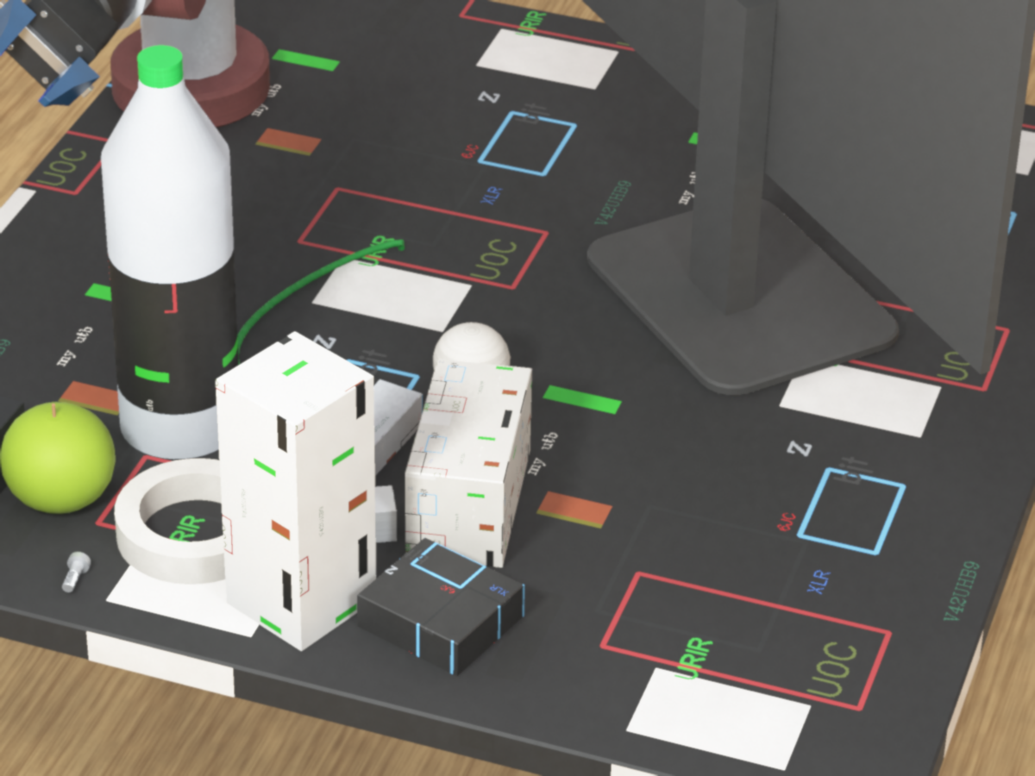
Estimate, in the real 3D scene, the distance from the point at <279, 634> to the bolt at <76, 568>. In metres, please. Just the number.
0.15
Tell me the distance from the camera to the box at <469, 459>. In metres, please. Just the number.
2.23
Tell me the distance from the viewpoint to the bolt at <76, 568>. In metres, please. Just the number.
2.23
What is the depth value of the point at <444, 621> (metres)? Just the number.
2.17
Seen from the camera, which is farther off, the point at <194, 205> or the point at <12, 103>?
point at <12, 103>
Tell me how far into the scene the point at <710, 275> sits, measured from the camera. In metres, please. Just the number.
2.49
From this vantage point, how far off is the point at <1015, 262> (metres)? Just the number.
2.56
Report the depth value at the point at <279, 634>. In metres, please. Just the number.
2.19
